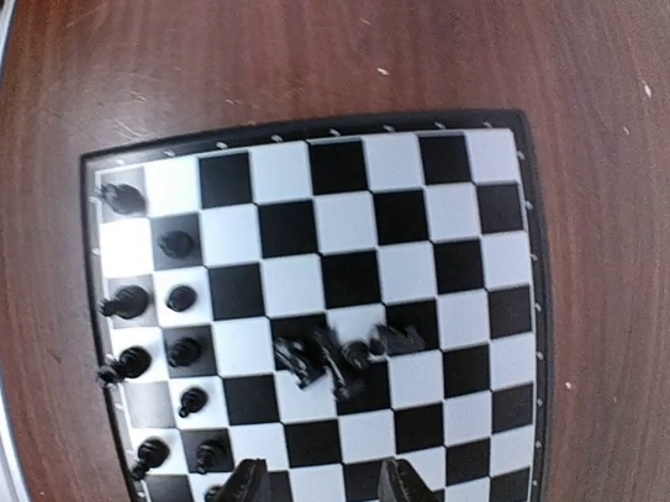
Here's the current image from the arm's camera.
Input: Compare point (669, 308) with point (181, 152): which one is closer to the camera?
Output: Point (181, 152).
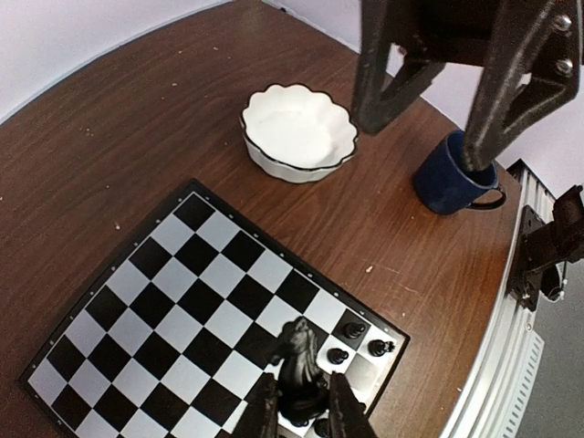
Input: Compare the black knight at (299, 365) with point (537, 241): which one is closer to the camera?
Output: The black knight at (299, 365).
